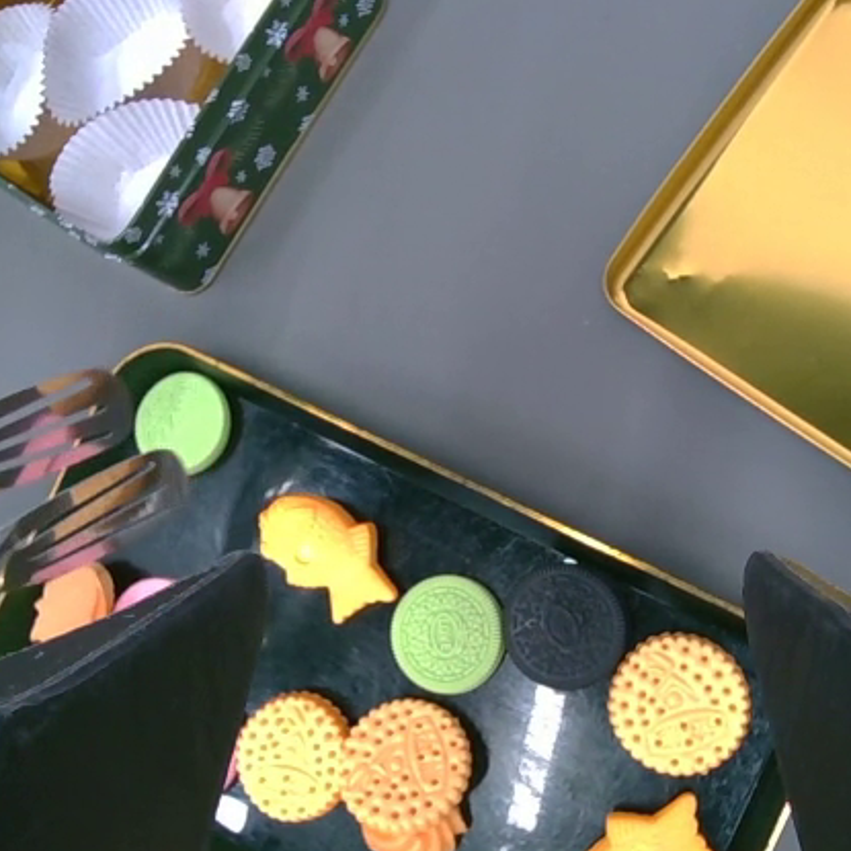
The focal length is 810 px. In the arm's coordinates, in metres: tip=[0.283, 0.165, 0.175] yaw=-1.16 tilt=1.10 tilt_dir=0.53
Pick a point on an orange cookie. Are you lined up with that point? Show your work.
Orange cookie: at (679, 696)
Where the gripper would land if lowered straight down: (601, 602)
Offset right in the image ≈ 0.026 m
Offset up in the image ≈ -0.032 m
Image right, in the arm's axes = (cos(yaw), sin(yaw)) = (cos(-1.16), sin(-1.16)) = (0.399, -0.917)
Image up, in the arm's axes = (-sin(yaw), cos(yaw)) = (0.917, 0.399)
Move = offset right × image right + offset up × image up = 0.026 × (0.399, -0.917) + (-0.032) × (0.917, 0.399) = (-0.019, -0.037) m
Target = tip + move = (0.283, 0.165) + (-0.019, -0.037) = (0.264, 0.128) m
Length of the move = √((-0.019)² + (-0.037)²) = 0.042 m
Lined up (within 0.02 m)? 0.042 ≥ 0.02, so no
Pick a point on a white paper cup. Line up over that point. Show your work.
White paper cup: at (109, 167)
Where the gripper would land if lowered straight down: (601, 602)
Offset right in the image ≈ -0.208 m
Offset up in the image ≈ 0.187 m
Image right, in the arm's axes = (cos(yaw), sin(yaw)) = (cos(-1.16), sin(-1.16)) = (0.399, -0.917)
Image up, in the arm's axes = (-sin(yaw), cos(yaw)) = (0.917, 0.399)
Move = offset right × image right + offset up × image up = -0.208 × (0.399, -0.917) + 0.187 × (0.917, 0.399) = (0.088, 0.265) m
Target = tip + move = (0.283, 0.165) + (0.088, 0.265) = (0.371, 0.430) m
Length of the move = √(0.088² + 0.265²) = 0.279 m
Lined up already (within 0.02 m)? 0.279 ≥ 0.02, so no
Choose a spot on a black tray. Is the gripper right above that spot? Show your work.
Black tray: at (552, 772)
Where the gripper would land if lowered straight down: (601, 602)
Offset right in the image ≈ -0.021 m
Offset up in the image ≈ -0.062 m
Image right, in the arm's axes = (cos(yaw), sin(yaw)) = (cos(-1.16), sin(-1.16)) = (0.399, -0.917)
Image up, in the arm's axes = (-sin(yaw), cos(yaw)) = (0.917, 0.399)
Move = offset right × image right + offset up × image up = -0.021 × (0.399, -0.917) + (-0.062) × (0.917, 0.399) = (-0.065, -0.005) m
Target = tip + move = (0.283, 0.165) + (-0.065, -0.005) = (0.218, 0.160) m
Length of the move = √((-0.065)² + (-0.005)²) = 0.065 m
Lined up (within 0.02 m)? 0.065 ≥ 0.02, so no
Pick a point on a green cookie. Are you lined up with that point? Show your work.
Green cookie: at (448, 628)
Where the gripper would land if lowered straight down: (601, 602)
Offset right in the image ≈ -0.059 m
Offset up in the image ≈ -0.009 m
Image right, in the arm's axes = (cos(yaw), sin(yaw)) = (cos(-1.16), sin(-1.16)) = (0.399, -0.917)
Image up, in the arm's axes = (-sin(yaw), cos(yaw)) = (0.917, 0.399)
Move = offset right × image right + offset up × image up = -0.059 × (0.399, -0.917) + (-0.009) × (0.917, 0.399) = (-0.032, 0.051) m
Target = tip + move = (0.283, 0.165) + (-0.032, 0.051) = (0.251, 0.216) m
Length of the move = √((-0.032)² + 0.051²) = 0.060 m
Lined up (within 0.02 m)? 0.060 ≥ 0.02, so no
